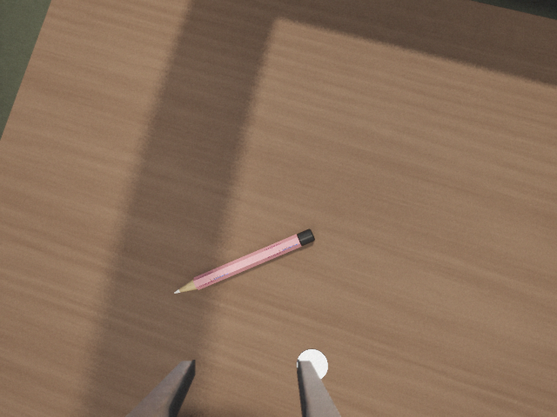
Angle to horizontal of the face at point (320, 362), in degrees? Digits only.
0
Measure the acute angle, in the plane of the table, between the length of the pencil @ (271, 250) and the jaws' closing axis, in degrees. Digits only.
23
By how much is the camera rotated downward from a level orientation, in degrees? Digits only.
83
